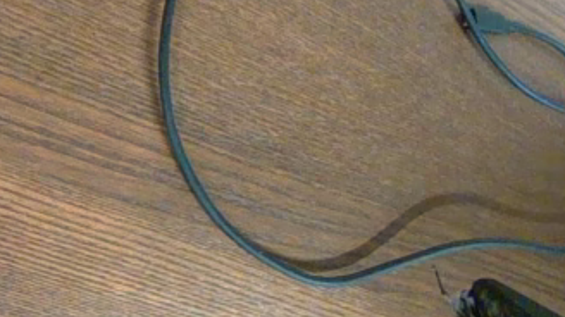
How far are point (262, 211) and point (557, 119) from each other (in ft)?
0.676

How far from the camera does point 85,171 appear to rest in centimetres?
19.6

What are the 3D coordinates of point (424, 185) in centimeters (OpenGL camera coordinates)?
(6.7, -1.2, -28.5)

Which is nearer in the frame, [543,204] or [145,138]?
[145,138]

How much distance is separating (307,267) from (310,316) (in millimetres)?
20

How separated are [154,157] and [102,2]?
63 mm

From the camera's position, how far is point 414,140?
28.4 centimetres

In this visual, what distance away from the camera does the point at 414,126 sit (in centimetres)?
28.5

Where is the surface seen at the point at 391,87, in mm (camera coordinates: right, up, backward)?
(52, 35, -280)

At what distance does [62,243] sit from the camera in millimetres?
190

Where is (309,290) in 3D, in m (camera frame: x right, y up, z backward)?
(0.010, -0.055, -0.243)

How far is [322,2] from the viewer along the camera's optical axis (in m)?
0.263

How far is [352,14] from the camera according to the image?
0.272 metres

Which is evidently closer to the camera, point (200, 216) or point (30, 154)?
point (30, 154)

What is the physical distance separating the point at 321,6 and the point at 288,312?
0.137m

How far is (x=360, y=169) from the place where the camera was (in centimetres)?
26.5

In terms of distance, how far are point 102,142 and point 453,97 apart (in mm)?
187

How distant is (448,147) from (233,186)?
0.125m

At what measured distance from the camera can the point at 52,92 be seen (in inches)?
7.56

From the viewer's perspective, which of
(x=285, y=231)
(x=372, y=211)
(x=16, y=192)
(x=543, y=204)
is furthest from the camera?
(x=543, y=204)

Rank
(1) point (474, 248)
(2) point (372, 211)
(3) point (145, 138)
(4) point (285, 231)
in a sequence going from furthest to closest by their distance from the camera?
(1) point (474, 248) → (2) point (372, 211) → (4) point (285, 231) → (3) point (145, 138)

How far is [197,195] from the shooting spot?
0.219 meters

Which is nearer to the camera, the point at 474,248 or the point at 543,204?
the point at 474,248
